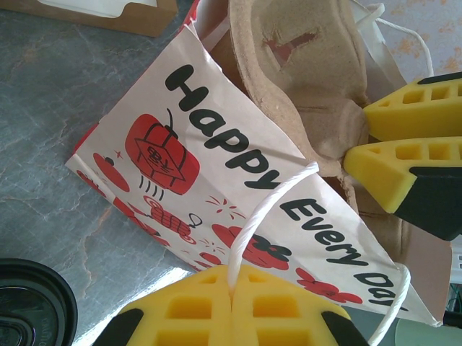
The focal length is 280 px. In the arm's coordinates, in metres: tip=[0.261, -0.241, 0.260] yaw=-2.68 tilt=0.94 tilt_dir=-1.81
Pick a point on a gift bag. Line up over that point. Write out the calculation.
Gift bag: pixel (185, 155)
Spot straight below the gripper: (70, 251)
Error right in the image: about 0.007 m
Error up in the image: about 0.053 m
Image right, in the arm's axes = (cos(yaw), sin(yaw)) = (cos(-2.68), sin(-2.68)) = (-0.895, -0.445)
Image up, in the arm's axes = (-sin(yaw), cos(yaw)) = (0.445, -0.895)
Move = error right * image right + error up * image up = 0.007 * (-0.895, -0.445) + 0.053 * (0.445, -0.895) = (0.017, -0.051) m
Goal = tip + move = (0.261, -0.241) + (0.017, -0.051) = (0.278, -0.292) m
Distance to move = sqrt(0.017^2 + (-0.051)^2) = 0.054 m
Already lined up (within 0.02 m)? 0.054 >= 0.02, so no
